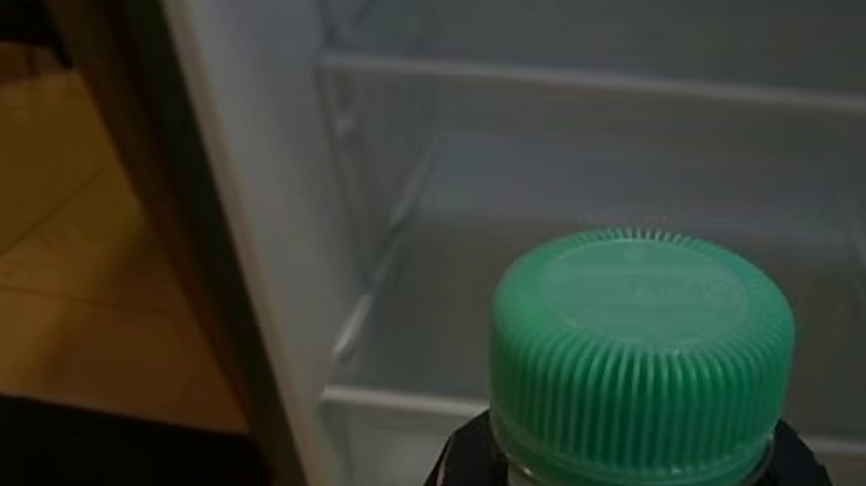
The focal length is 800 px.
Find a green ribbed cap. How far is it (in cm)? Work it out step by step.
Location: (644, 343)
Edges: (491, 358), (787, 386)
Size in pixels = √((787 − 491)² + (386 − 358)²) = 297 px
Real size ≈ 2.7 cm
Depth = focal length × real size / size in pixels = 800 × 2.7 / 297 = 7.3 cm
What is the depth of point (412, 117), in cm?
73.1
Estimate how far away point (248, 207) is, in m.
0.471
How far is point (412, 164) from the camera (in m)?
0.755
